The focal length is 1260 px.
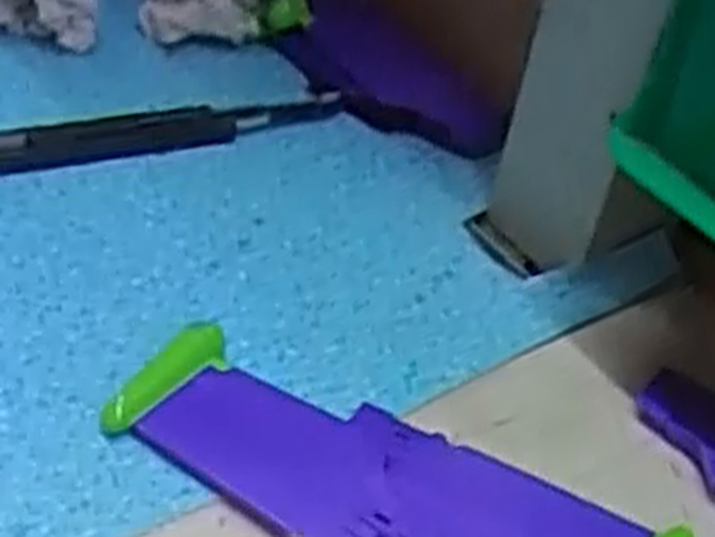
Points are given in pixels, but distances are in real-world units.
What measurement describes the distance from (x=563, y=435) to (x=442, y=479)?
4.1cm

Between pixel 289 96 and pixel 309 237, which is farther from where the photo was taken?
pixel 289 96

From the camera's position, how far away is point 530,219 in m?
0.403

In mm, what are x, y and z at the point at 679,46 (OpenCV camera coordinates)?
(72, -50, 309)

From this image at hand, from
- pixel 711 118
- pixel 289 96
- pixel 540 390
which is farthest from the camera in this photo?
pixel 289 96

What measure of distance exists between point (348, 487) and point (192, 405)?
0.048 meters

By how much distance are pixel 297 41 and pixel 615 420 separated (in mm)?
186

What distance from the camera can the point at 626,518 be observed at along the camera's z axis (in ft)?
1.050

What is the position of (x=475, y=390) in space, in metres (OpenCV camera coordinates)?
(0.032, 0.034, 0.352)

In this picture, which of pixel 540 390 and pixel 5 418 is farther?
pixel 540 390

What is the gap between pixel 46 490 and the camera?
0.307 m

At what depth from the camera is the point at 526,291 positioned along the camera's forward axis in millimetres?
384

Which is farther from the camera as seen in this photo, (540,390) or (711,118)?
(540,390)

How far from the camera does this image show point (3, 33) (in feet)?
1.492

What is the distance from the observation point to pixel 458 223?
1.333 feet

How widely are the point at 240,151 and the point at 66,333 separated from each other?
0.099 m

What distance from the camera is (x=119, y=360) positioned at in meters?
0.344

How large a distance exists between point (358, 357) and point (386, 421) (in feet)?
0.090

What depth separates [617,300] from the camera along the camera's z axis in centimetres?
38.7

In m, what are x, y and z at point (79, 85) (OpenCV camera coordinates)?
(-0.097, -0.064, 0.437)

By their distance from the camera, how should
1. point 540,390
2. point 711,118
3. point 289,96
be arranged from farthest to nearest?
point 289,96, point 540,390, point 711,118

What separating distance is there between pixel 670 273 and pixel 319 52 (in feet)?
0.473

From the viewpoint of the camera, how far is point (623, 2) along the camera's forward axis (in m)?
0.372
